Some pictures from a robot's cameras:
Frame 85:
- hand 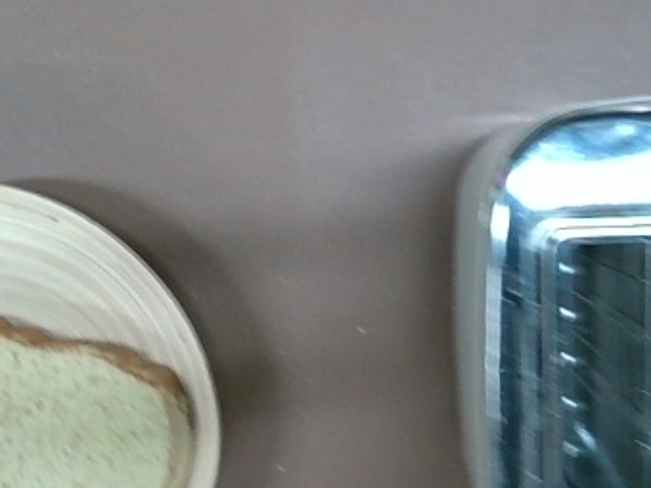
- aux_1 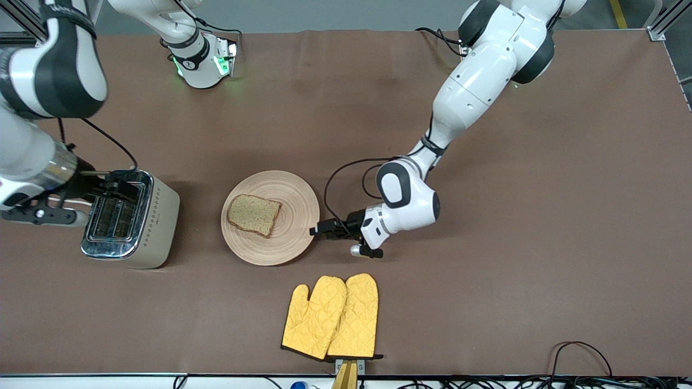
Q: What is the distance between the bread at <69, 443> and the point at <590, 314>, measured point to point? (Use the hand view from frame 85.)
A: Straight-line distance, the bread at <69, 443> to the point at <590, 314>: 332 millimetres.
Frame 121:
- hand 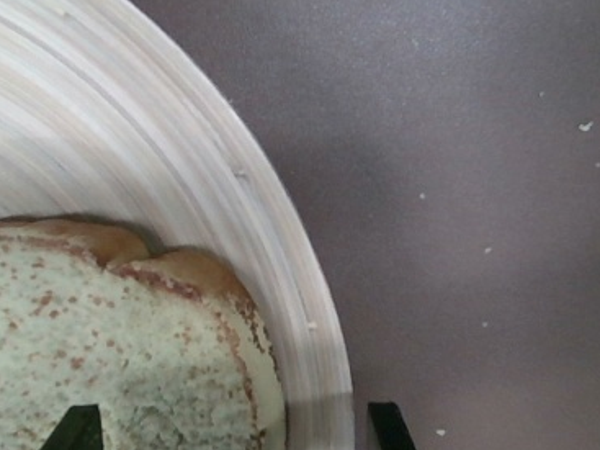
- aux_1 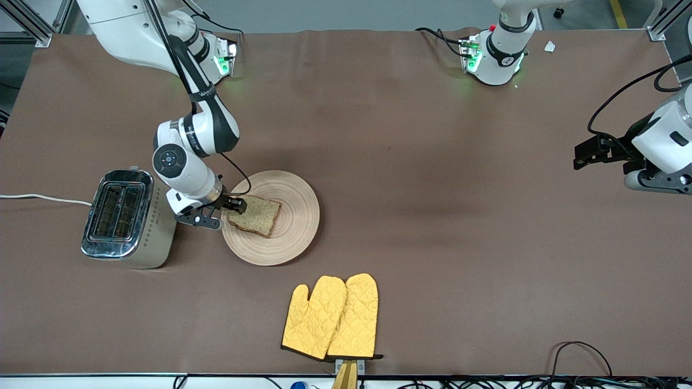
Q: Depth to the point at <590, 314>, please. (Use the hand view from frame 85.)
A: Along the camera's viewing axis, the point at <590, 314> is 312 millimetres out.
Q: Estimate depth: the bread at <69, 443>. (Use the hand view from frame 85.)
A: The camera's distance to the bread at <69, 443> comes out to 477 millimetres.
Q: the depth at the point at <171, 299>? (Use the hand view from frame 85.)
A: Along the camera's viewing axis, the point at <171, 299> is 451 millimetres out.
